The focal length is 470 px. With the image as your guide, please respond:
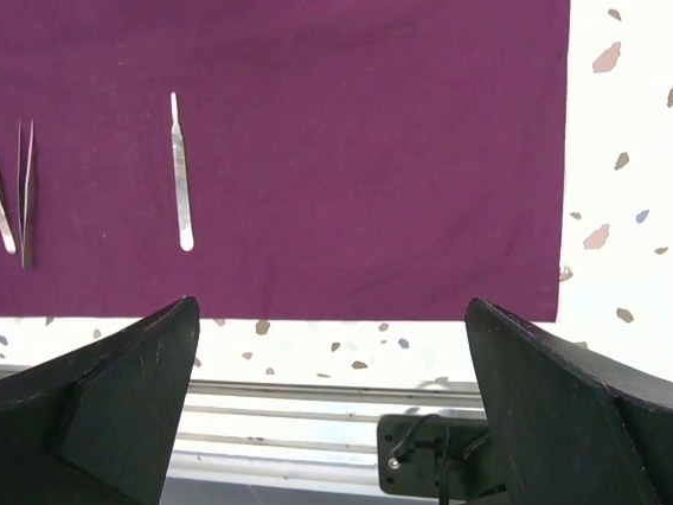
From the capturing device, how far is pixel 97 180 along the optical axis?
392 mm

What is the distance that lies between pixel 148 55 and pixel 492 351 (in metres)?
0.35

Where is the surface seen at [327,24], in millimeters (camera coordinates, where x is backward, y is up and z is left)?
(-327, 161, 6)

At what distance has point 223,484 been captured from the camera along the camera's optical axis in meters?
0.44

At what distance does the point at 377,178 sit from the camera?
346mm

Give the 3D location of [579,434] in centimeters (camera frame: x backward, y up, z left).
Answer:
(-8.1, -3.2, -4.3)

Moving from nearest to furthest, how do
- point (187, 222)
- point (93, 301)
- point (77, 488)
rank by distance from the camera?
1. point (77, 488)
2. point (187, 222)
3. point (93, 301)

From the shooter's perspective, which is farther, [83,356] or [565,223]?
[565,223]

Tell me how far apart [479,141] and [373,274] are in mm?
124

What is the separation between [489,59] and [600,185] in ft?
0.38

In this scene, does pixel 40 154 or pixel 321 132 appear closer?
pixel 321 132

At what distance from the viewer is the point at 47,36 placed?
0.37m

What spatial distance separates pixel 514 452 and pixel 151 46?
37.0cm

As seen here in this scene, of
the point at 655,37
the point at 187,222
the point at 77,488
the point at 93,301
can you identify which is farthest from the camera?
the point at 93,301

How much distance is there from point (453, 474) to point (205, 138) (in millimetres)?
332

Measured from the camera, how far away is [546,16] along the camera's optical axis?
30.1 cm

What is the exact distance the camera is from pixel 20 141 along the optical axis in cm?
39.7

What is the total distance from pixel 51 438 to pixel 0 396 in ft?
0.03

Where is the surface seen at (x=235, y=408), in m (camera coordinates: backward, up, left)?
(-0.417, -0.140, 0.091)

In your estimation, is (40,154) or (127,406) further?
(40,154)

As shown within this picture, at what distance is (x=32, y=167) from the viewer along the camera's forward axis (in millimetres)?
400

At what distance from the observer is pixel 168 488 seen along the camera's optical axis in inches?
17.88

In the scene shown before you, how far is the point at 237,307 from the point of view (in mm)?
393
